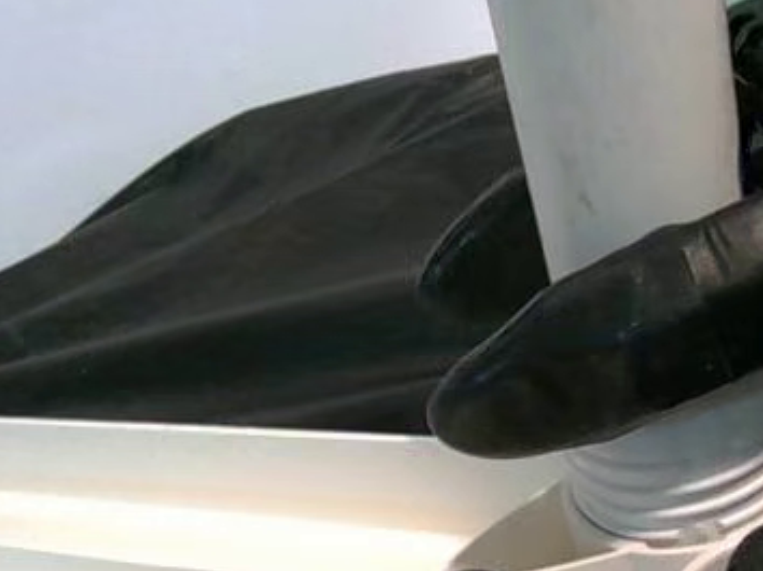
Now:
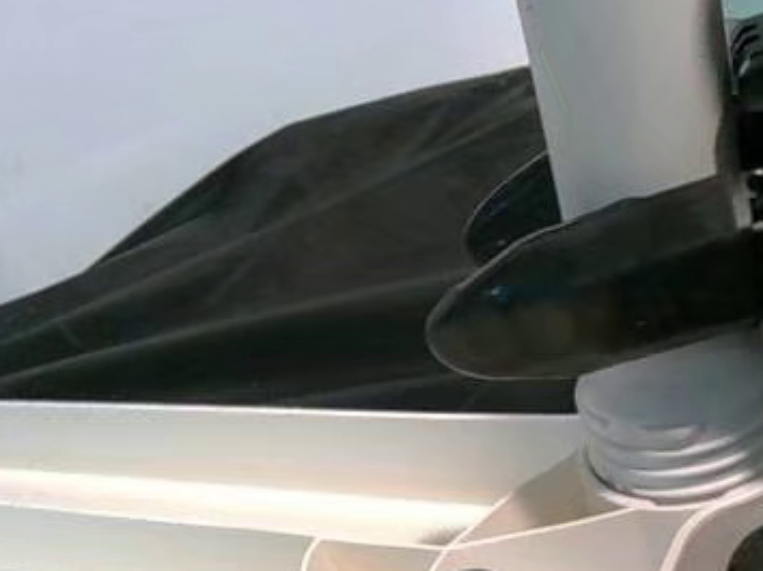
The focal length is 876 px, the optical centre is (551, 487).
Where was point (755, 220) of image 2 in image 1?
moved
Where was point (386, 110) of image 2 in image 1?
[347, 97]
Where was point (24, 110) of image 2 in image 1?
out of view
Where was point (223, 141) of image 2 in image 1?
[175, 129]
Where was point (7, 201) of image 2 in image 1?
out of view
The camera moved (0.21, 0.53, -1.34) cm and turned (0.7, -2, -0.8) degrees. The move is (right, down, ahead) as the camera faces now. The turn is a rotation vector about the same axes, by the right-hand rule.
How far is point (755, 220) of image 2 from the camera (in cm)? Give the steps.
In image 1: it moved, so can't triangulate
Depth ≈ 13.7 cm
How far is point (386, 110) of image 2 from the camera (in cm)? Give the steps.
In image 1: (347, 97)
Lens distortion: small
Without the rotation = (347, 97) rotated by (-0.7, 2, 0.8) degrees = (385, 110)
Disparity in x = 385 - 386 = -1 px, too small to triangulate
Depth ≈ 54.4 cm
